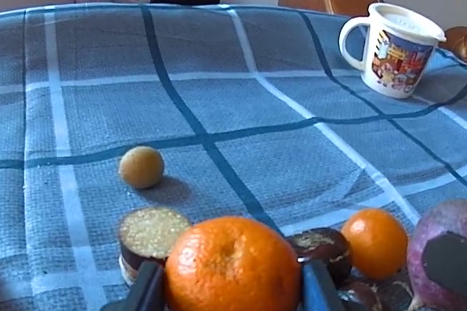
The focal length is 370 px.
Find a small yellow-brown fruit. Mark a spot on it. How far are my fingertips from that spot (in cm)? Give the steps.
Where the fingertips would meet: at (231, 273), depth ~ 13.1 cm
Small yellow-brown fruit: at (140, 167), depth ~ 21.7 cm
Forward = object depth - fingertip depth = 21.7 - 13.1 = 8.6 cm
Right of the fingertips ~ -5.4 cm
Down from the fingertips ~ -4.1 cm
Total distance = sqrt(forward**2 + right**2 + down**2) = sqrt(8.6**2 + (-5.4)**2 + (-4.1)**2) = 11.0 cm
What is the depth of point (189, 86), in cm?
34.5
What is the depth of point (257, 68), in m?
0.400
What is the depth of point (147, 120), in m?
0.284
